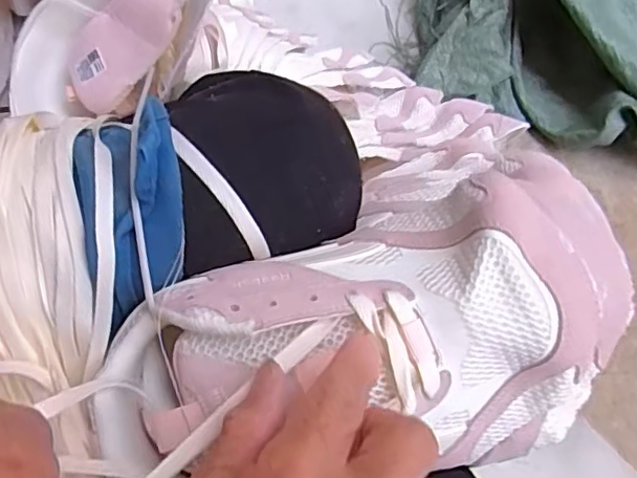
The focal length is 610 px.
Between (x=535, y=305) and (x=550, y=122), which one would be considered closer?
(x=535, y=305)

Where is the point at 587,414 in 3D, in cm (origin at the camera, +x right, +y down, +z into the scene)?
(29.8, 19.2, 73.8)

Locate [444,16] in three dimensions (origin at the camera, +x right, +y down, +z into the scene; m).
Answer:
(0.156, -0.278, 0.744)

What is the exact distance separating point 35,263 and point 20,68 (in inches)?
10.29

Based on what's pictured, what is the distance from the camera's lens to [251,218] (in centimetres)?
28.7

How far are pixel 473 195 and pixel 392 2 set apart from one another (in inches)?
22.87

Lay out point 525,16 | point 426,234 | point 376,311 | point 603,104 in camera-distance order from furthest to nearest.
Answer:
point 525,16 → point 603,104 → point 426,234 → point 376,311

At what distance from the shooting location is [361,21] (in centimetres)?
77.8

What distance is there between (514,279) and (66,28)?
39.7cm

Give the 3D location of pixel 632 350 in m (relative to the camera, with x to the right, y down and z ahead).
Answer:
(0.358, 0.124, 0.754)

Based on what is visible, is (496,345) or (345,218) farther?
(345,218)

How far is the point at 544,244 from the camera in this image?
27.7 cm

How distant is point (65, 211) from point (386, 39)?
1.944 feet

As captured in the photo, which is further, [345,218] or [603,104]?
[603,104]

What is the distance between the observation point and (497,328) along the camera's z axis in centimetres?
26.9

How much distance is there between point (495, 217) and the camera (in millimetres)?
272

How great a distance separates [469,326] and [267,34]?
1.314 ft

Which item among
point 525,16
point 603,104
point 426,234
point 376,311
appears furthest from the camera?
point 525,16

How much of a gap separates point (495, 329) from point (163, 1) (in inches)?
12.58

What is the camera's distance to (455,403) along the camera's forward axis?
11.09 inches

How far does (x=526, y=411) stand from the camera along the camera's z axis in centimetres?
29.9

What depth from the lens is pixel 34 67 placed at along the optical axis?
471mm

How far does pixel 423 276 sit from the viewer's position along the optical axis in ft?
0.92
